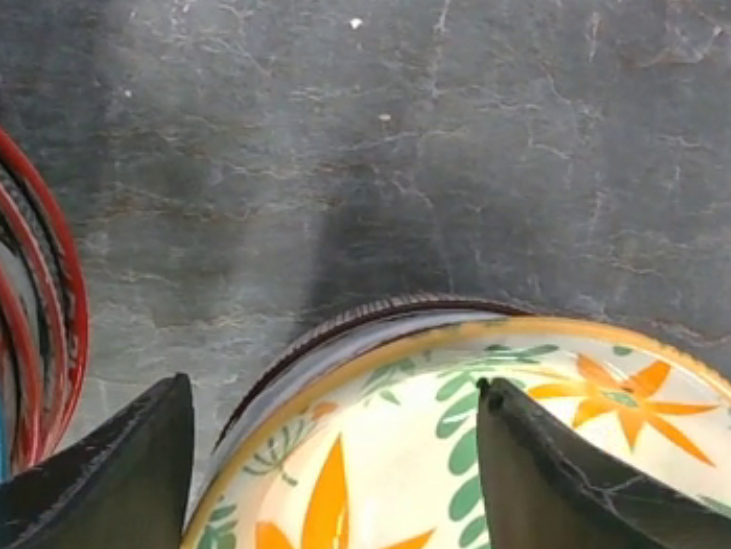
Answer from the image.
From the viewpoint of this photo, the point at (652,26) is 23 centimeters away.
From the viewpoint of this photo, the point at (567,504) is 9 centimeters away.
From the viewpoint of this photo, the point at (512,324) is 13 centimeters away.
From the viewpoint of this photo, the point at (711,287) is 25 centimeters away.
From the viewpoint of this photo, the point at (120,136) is 22 centimeters away.
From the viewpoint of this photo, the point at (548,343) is 14 centimeters away.
